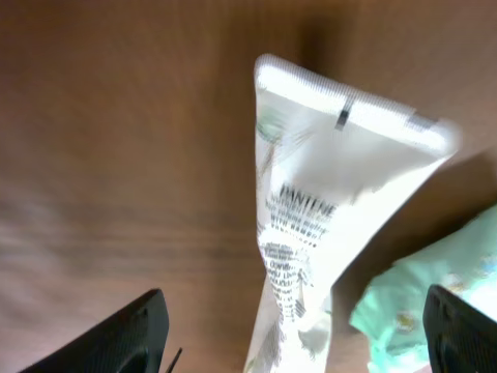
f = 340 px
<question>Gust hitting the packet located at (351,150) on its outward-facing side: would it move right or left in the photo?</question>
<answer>left</answer>
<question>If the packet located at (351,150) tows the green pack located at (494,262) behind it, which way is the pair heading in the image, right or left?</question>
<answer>left</answer>
